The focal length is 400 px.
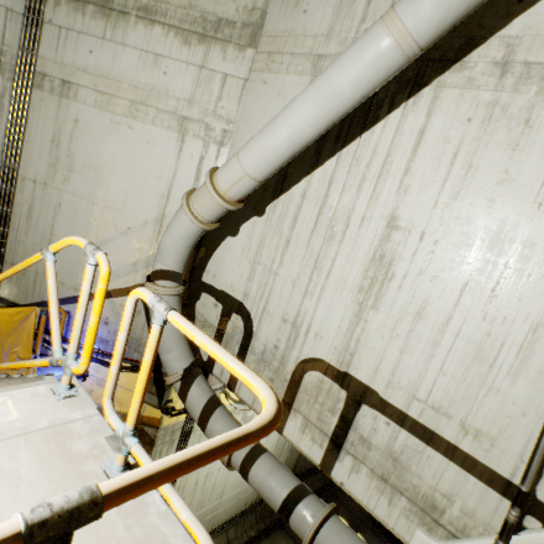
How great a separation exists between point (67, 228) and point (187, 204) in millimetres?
3299

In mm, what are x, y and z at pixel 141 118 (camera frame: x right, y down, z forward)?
(-2259, -2650, 6551)

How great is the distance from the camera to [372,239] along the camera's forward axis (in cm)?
500

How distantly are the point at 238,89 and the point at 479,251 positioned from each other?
436cm

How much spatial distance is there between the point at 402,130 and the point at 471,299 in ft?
6.83

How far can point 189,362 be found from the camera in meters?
6.15

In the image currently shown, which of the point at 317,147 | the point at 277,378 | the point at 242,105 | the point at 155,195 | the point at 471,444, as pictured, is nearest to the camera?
the point at 471,444

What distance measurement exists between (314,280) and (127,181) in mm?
3813

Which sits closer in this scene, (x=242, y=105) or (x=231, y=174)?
(x=231, y=174)

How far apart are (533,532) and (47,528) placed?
4.56m

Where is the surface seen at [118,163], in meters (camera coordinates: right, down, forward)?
(-2.75, -1.93, 6.75)

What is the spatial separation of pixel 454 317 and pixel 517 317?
558 millimetres

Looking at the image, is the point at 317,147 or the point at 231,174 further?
the point at 317,147

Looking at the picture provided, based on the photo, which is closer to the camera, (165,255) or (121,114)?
(165,255)

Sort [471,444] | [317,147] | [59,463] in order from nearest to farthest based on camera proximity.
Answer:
[59,463] → [471,444] → [317,147]

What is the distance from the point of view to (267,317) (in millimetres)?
5996

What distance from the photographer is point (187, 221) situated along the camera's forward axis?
209 inches

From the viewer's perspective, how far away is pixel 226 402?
925cm

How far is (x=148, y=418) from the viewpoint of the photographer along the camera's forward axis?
7773mm

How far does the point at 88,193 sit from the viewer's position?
6.91 m

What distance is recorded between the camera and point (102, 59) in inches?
252

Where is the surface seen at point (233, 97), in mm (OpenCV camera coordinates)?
(-661, -2869, 6361)

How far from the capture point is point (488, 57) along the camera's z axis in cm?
425
